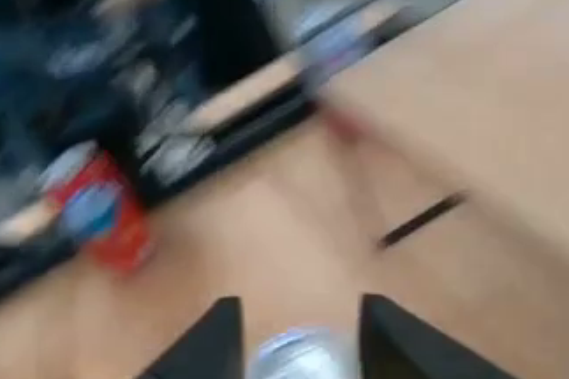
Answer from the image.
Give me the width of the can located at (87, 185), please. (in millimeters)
The estimated width of the can located at (87, 185) is 69mm.
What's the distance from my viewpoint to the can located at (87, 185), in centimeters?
The can located at (87, 185) appears at a camera distance of 51.6cm.
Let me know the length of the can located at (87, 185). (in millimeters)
The actual length of the can located at (87, 185) is close to 127mm.
